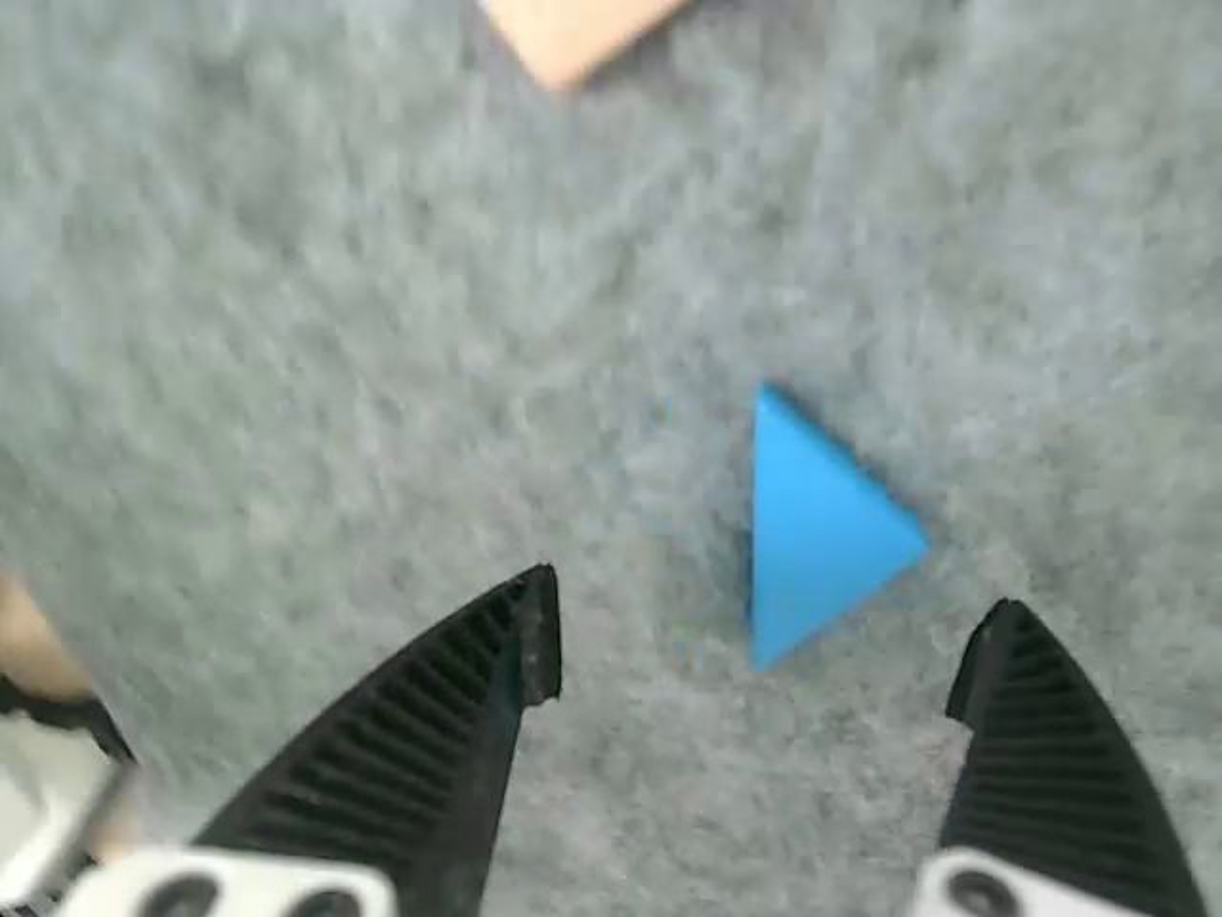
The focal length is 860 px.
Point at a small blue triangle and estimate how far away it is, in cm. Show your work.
Pixel: (814, 524)
Opposite edges: (754, 526), (922, 528)
Apparent span = √((922 - 754)² + (528 - 526)²) = 168 px
True span ≈ 2.4 cm
Distance = focal length × true span / apparent span = 860 × 2.4 / 168 = 12.3 cm
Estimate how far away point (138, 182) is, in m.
0.124
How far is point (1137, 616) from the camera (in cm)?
13.3
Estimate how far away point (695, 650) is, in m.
0.150
